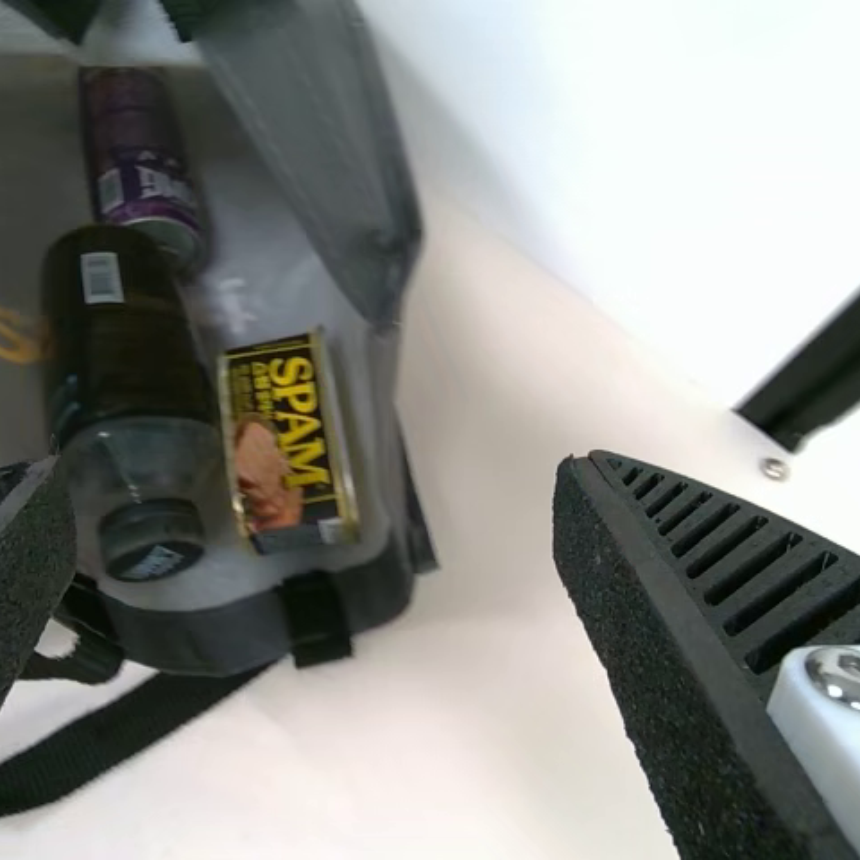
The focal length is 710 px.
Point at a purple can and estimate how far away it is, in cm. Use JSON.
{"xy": [146, 151], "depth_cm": 35.6}
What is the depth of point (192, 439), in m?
0.28
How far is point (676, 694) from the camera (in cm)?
7.2
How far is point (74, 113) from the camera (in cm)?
43.7
